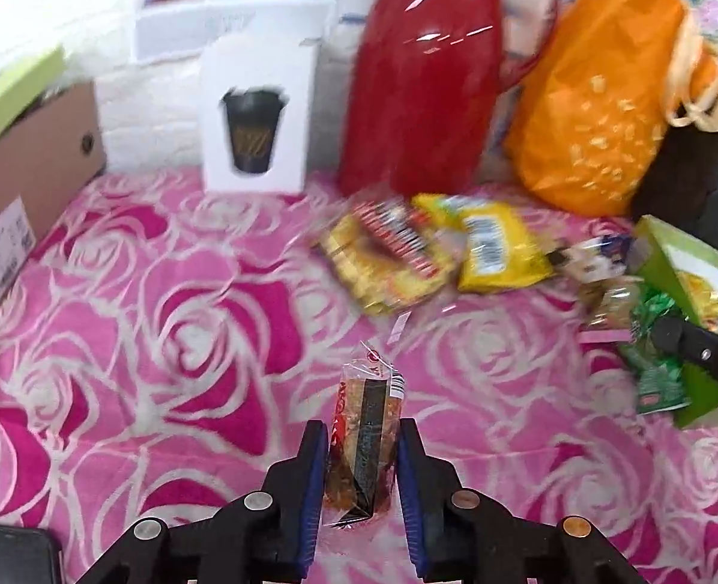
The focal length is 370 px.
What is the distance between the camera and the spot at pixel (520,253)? 251 millimeters.
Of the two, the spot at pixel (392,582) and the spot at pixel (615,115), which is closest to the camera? The spot at pixel (392,582).
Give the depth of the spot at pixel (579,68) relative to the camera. 244 millimeters.
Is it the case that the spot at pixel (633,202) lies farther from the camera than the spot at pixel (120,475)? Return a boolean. True
